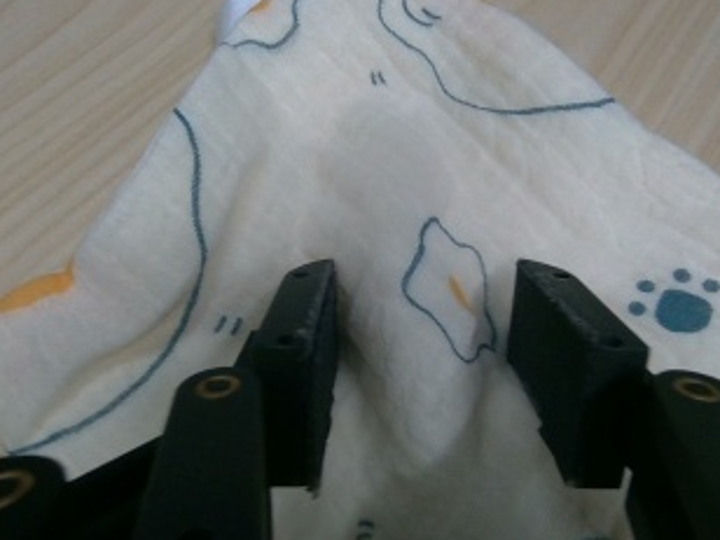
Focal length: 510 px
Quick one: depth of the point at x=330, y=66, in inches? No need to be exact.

5 inches.

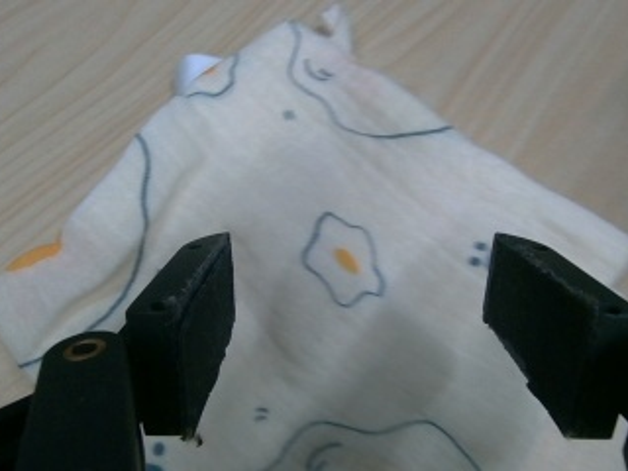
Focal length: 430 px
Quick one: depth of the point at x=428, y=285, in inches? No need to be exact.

5 inches.

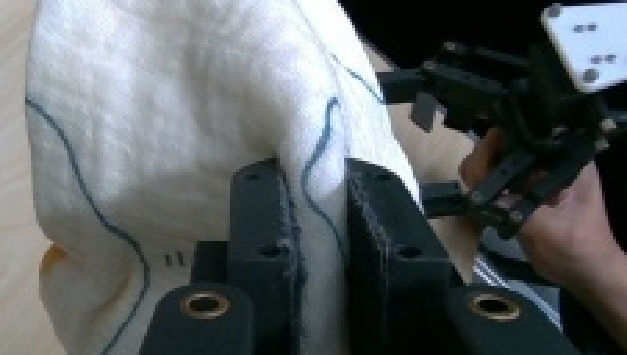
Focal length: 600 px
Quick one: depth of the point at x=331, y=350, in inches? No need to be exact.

4 inches.

